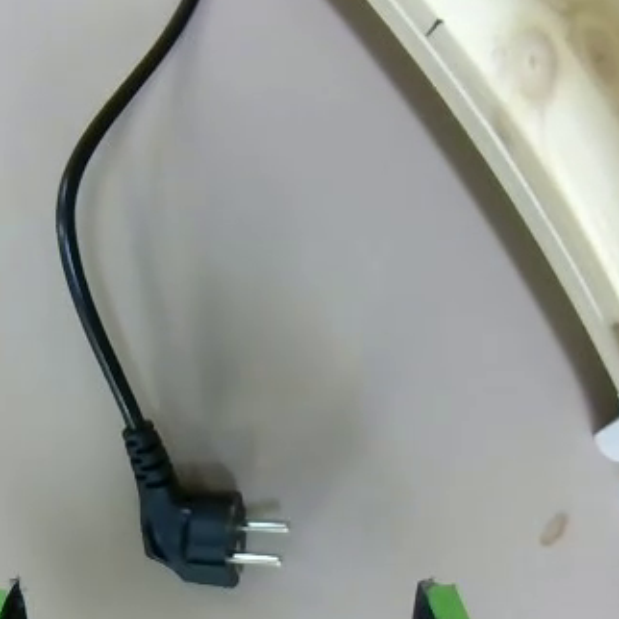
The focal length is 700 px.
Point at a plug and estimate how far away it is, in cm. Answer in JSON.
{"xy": [195, 529], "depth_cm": 24.5}
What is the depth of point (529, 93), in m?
0.182
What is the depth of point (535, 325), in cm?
26.2
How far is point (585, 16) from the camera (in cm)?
17.7
